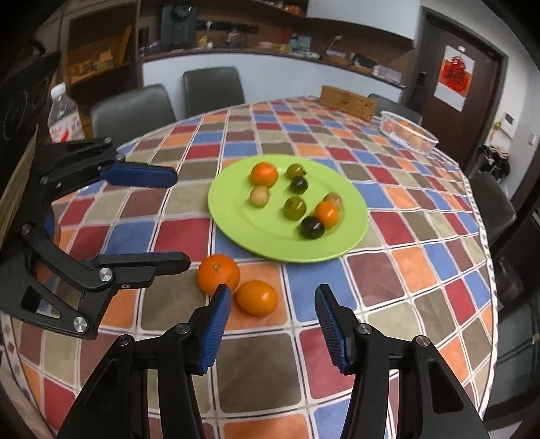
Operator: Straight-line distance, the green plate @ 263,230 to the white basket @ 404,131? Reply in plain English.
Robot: Measured point to point, the green plate @ 263,230 and the white basket @ 404,131 are 705 mm apart.
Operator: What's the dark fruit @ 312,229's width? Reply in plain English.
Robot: For the dark fruit @ 312,229, the width is 28 mm.
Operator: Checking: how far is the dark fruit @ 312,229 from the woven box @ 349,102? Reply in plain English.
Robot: The straight-line distance between the dark fruit @ 312,229 and the woven box @ 349,102 is 810 mm.
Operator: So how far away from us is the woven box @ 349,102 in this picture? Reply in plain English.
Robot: The woven box @ 349,102 lies at roughly 738 mm from the camera.
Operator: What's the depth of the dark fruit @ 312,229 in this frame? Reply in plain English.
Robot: As far as I can tell, the dark fruit @ 312,229 is 234 mm from the camera.
